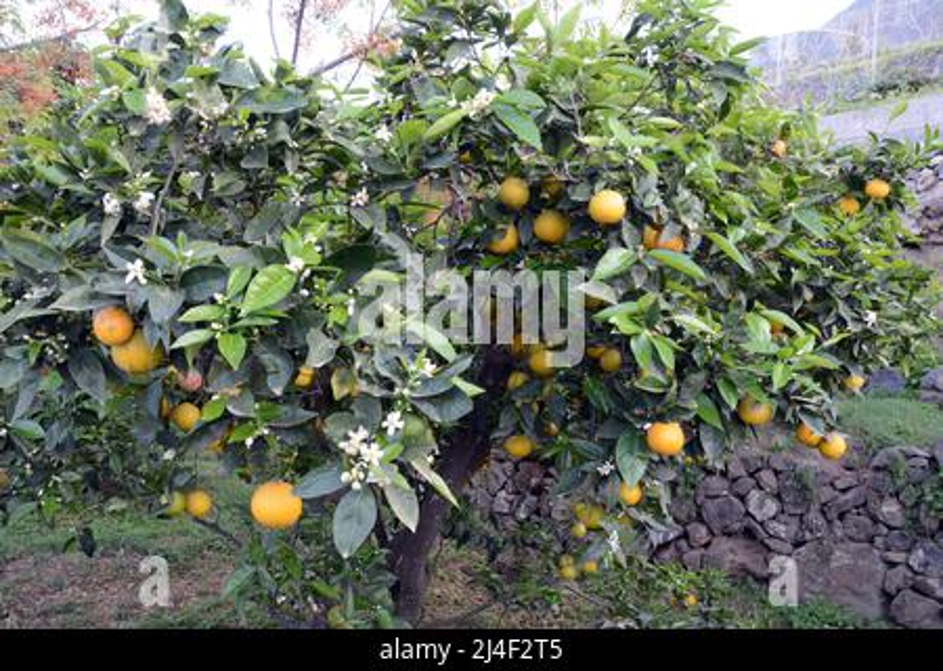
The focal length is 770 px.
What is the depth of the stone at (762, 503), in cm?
375.9
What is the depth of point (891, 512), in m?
3.531
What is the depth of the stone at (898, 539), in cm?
348.0
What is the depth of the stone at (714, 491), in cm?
386.1
